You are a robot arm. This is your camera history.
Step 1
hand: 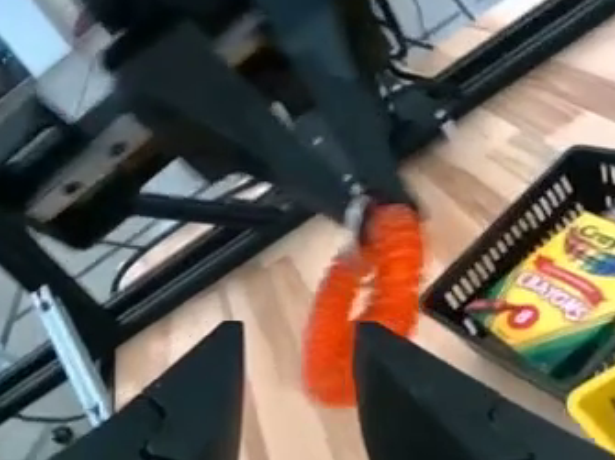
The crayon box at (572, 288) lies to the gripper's right.
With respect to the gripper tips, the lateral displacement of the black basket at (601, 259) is 19.0 cm right.
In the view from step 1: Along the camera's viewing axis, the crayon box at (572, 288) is 33.4 cm out.
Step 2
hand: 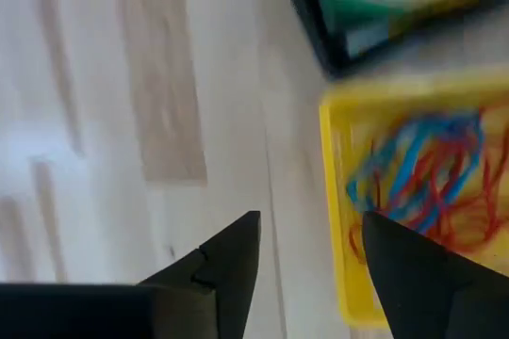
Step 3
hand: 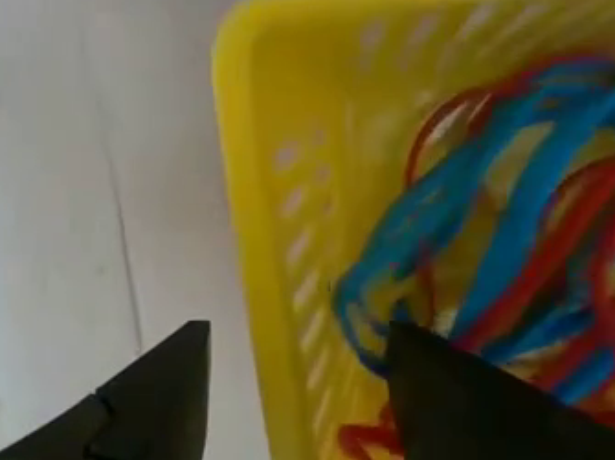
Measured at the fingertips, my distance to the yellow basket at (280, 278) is 3.3 cm.
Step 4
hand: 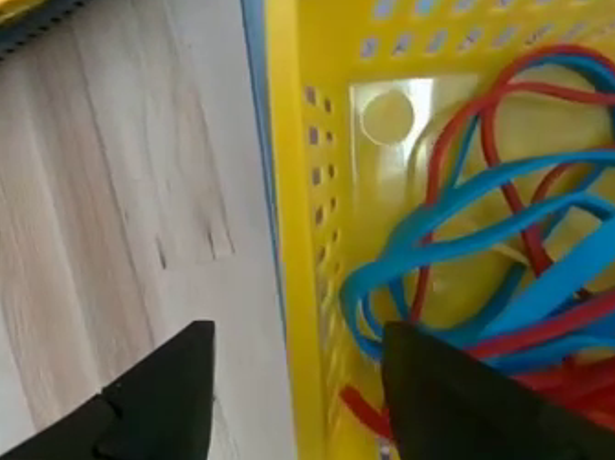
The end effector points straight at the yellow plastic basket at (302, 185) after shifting 0.2 cm left and 3.1 cm up.
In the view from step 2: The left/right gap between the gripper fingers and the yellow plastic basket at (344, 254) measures 2.0 cm right.
